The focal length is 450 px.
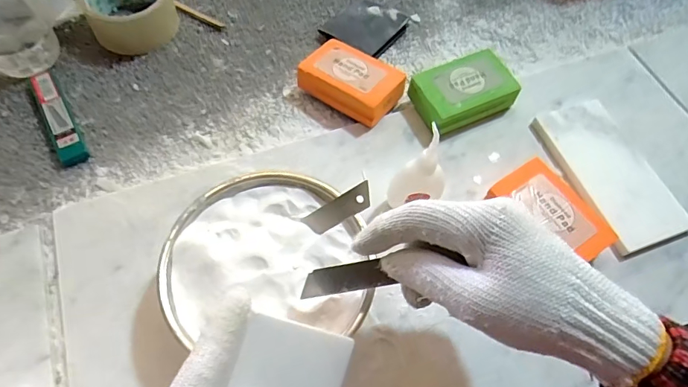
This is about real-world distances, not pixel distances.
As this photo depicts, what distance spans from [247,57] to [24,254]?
0.281m

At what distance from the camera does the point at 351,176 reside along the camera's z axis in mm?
411

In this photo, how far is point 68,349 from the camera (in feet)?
1.092

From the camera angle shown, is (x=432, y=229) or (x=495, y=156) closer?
(x=432, y=229)

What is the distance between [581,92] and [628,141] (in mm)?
71

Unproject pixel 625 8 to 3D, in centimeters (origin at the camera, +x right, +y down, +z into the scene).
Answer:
(36.0, -23.7, 57.4)

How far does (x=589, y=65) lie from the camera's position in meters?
0.505

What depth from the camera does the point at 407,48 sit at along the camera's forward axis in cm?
51.0

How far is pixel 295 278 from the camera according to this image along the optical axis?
319 millimetres

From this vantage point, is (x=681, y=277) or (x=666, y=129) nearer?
(x=681, y=277)

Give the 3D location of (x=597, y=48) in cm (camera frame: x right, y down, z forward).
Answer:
(29.8, -17.1, 52.8)

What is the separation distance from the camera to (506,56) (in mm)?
513

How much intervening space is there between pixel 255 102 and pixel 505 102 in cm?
25.3

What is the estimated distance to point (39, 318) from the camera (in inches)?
13.35

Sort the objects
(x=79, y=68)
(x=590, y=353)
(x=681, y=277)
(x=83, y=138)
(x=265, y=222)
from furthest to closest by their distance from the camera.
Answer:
(x=79, y=68)
(x=83, y=138)
(x=681, y=277)
(x=265, y=222)
(x=590, y=353)

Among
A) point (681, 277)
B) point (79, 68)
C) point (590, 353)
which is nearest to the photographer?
point (590, 353)

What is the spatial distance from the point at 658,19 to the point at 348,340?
0.572 meters

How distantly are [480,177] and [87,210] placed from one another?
352 millimetres

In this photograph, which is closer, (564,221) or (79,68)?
(564,221)

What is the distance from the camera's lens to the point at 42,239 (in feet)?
1.227

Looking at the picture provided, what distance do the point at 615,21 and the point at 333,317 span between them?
1.703ft

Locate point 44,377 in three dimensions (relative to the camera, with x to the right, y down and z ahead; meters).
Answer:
(-0.215, 0.132, 0.322)

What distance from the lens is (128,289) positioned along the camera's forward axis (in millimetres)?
353
